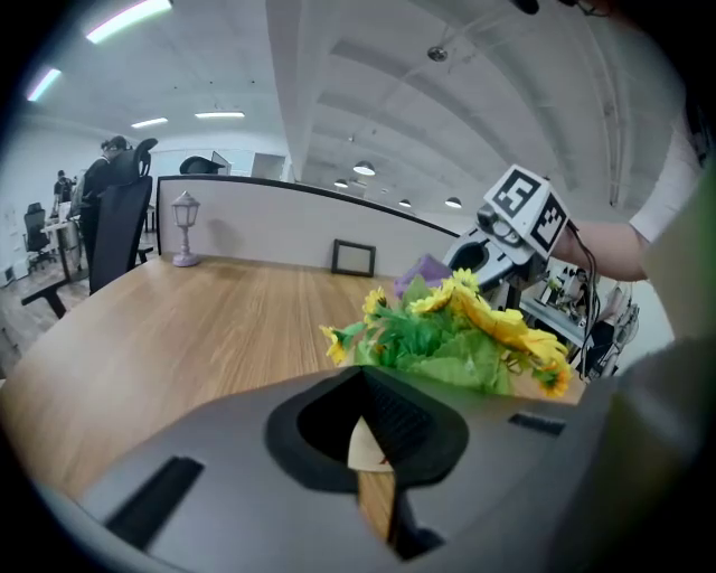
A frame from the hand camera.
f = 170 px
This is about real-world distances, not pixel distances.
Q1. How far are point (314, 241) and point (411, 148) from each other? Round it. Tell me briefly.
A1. The distance from point (314, 241) to point (411, 148) is 513 cm.

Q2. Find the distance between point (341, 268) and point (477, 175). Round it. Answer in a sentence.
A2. Measured in 3D, the distance from point (341, 268) to point (477, 175) is 612 cm.

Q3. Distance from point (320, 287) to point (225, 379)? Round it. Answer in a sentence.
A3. Measured in 3D, the distance from point (225, 379) to point (320, 287) is 31 cm.

